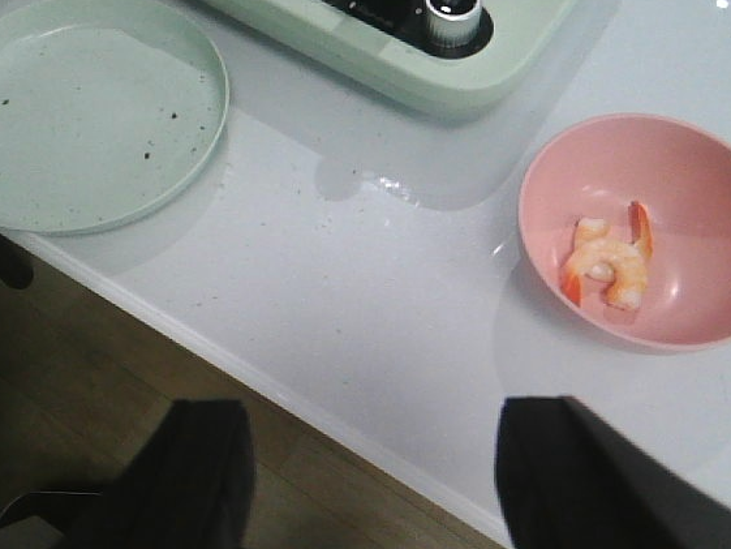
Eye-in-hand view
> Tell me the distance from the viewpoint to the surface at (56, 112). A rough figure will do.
16 in
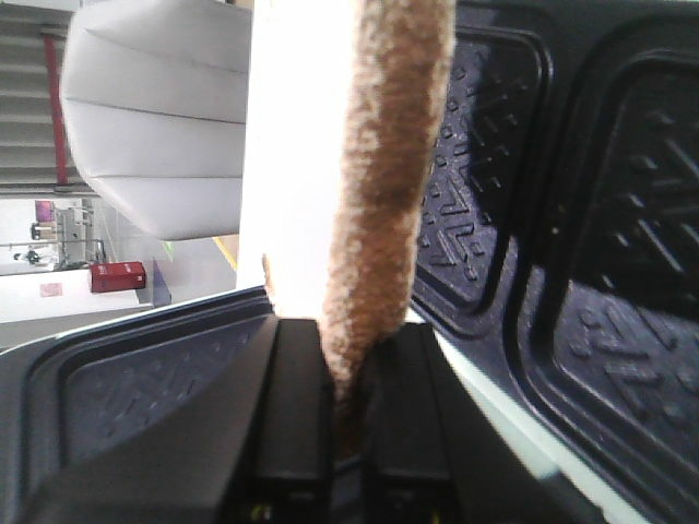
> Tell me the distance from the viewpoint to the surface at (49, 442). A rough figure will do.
8 in
